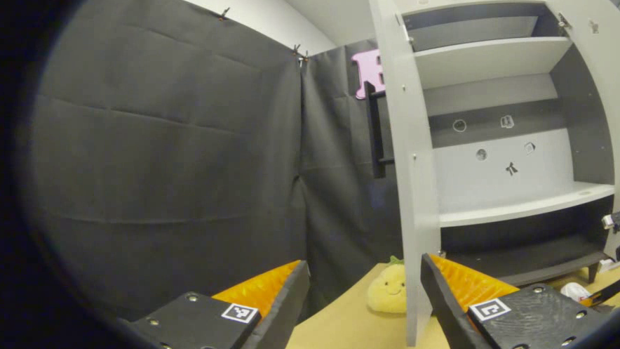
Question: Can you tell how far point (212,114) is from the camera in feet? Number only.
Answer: 3.1

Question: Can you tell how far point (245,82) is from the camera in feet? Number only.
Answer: 3.6

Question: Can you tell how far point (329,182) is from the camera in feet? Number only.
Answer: 4.4

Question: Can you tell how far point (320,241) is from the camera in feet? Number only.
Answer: 4.4

